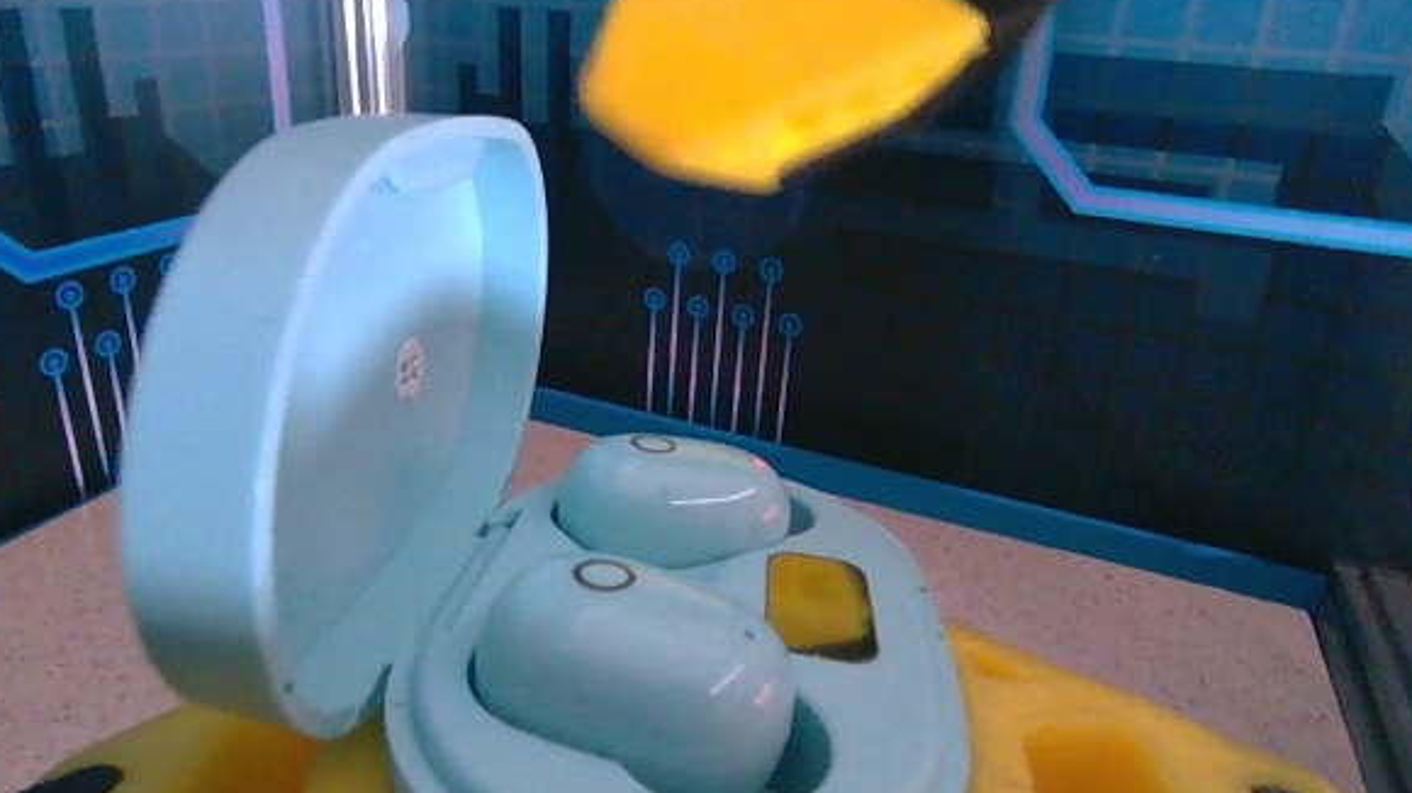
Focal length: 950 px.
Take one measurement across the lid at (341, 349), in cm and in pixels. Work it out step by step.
Actual size ~ 3.6 cm
Endpoints: (260, 716), (393, 117)
Size in pixels = sqrt((393 - 260)**2 + (716 - 117)**2) = 614 px
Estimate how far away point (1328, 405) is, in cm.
56.1
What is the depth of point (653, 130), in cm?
12.0
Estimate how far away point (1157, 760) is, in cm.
6.4
